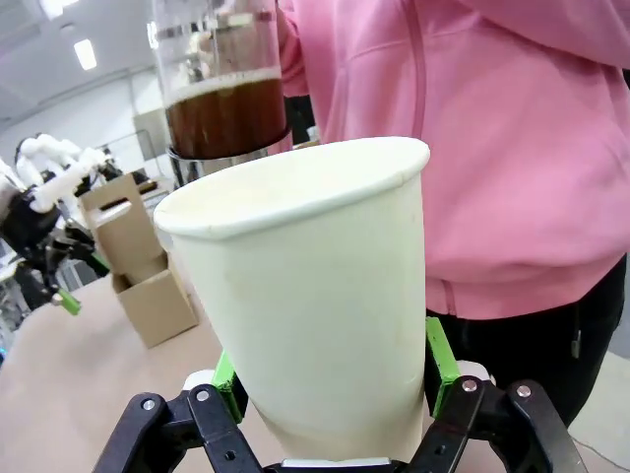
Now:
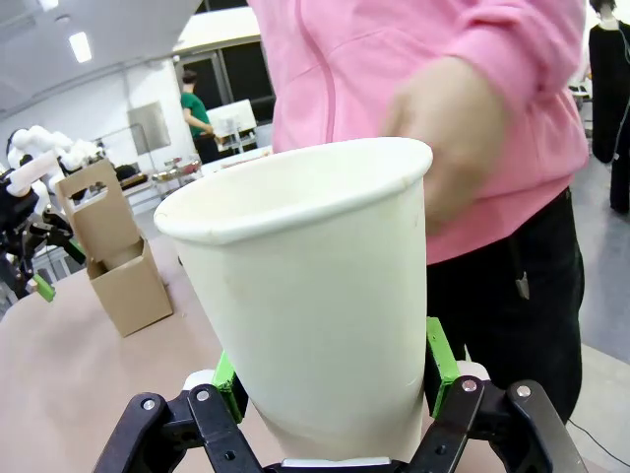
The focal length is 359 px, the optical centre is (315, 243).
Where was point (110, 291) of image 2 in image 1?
[136, 303]
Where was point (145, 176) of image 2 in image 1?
[155, 183]
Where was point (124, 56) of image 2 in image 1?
[129, 63]
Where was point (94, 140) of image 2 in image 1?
[100, 147]
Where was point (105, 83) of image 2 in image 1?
[111, 89]
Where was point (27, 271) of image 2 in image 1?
[51, 286]
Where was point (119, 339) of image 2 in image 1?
[145, 350]
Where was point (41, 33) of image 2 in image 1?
[46, 40]
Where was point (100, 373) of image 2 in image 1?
[129, 384]
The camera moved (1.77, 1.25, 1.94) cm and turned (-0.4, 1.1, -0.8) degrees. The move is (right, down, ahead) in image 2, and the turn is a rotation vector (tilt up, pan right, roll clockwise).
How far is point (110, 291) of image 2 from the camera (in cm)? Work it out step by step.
In image 1: (136, 303)
Lens distortion: too large to triangulate
Depth by eye ≈ 40.2 cm
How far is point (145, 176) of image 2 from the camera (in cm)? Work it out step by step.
In image 1: (155, 183)
Lens distortion: too large to triangulate
Depth by eye ≈ 193.0 cm
